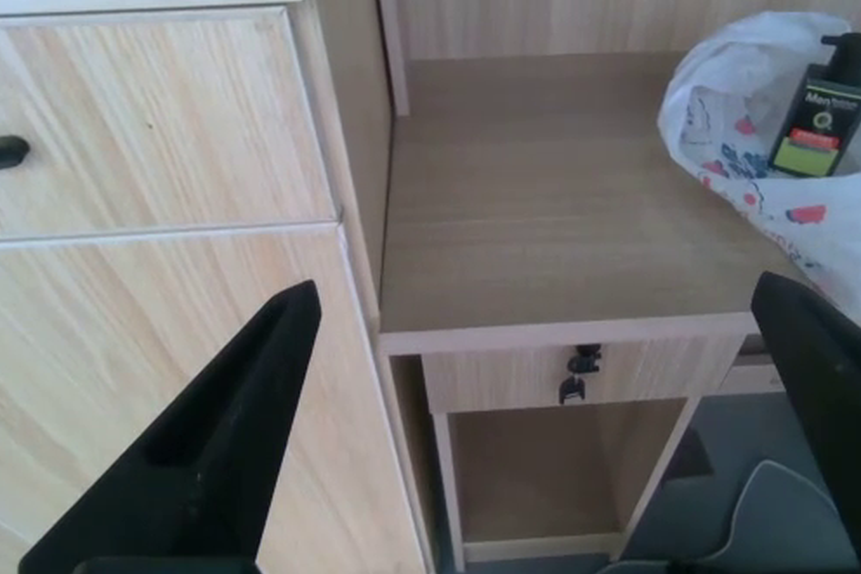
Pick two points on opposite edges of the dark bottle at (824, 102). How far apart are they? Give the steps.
True span ≈ 6.4 cm
Edge pixels: (797, 90), (860, 119)
Span in the image = √((860 − 797)² + (119 − 90)²) = 69 px
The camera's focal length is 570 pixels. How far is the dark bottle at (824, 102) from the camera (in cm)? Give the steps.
Distance = focal length × true span ÷ span in the image = 570 × 6.4 ÷ 69 = 52.9 cm
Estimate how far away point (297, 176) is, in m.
0.343
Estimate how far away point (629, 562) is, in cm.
103.5
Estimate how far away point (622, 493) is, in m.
0.916
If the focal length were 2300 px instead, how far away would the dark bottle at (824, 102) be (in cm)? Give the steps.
Distance = focal length × true span ÷ span in the image = 2300 × 6.4 ÷ 69 = 213.3 cm
